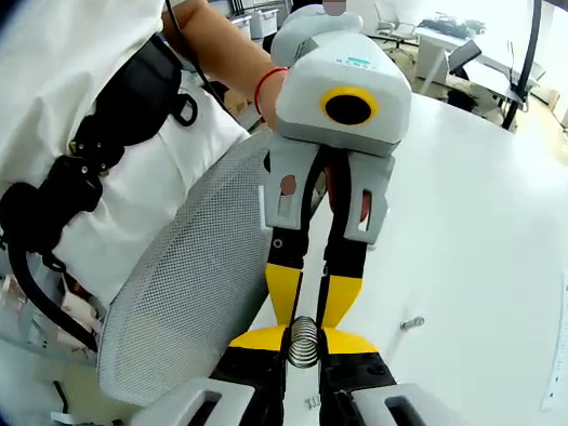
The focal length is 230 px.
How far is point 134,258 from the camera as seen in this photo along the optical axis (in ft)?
0.655

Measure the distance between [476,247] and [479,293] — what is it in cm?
8.3

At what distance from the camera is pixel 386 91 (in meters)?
0.085

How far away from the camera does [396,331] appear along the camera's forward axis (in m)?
0.254

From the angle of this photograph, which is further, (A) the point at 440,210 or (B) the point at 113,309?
(A) the point at 440,210

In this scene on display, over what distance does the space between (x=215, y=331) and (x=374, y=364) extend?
0.291 meters

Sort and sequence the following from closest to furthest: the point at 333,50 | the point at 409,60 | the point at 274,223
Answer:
the point at 333,50 → the point at 274,223 → the point at 409,60

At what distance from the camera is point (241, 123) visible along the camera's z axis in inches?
64.05

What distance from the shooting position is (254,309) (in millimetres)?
340

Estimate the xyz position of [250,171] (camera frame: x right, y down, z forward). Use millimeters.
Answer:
(-47, -58, 317)

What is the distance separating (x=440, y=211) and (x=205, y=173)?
15.13 inches

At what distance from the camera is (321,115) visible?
11.1 cm

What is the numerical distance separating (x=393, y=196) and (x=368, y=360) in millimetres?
355

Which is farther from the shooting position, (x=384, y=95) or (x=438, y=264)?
(x=438, y=264)

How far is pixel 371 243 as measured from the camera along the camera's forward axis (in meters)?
0.132

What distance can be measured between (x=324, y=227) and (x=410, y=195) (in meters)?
0.172

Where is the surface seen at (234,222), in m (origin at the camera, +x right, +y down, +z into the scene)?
(-0.069, 0.013, 0.312)

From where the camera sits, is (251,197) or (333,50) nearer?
(333,50)

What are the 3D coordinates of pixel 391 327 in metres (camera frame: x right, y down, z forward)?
(0.144, 0.155, 0.260)

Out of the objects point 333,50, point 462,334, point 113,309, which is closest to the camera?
point 333,50

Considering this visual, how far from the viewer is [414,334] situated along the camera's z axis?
244 millimetres

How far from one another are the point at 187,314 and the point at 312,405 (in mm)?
207

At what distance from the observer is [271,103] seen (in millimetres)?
182
